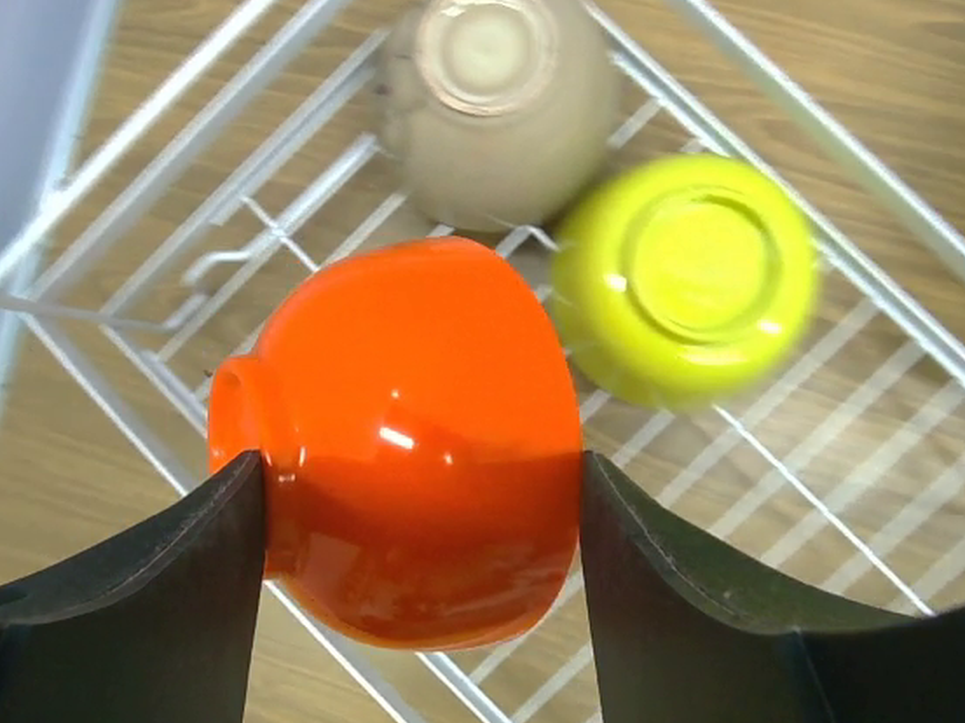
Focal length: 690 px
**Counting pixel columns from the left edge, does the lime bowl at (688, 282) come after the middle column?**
yes

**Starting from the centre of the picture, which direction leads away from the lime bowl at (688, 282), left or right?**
left

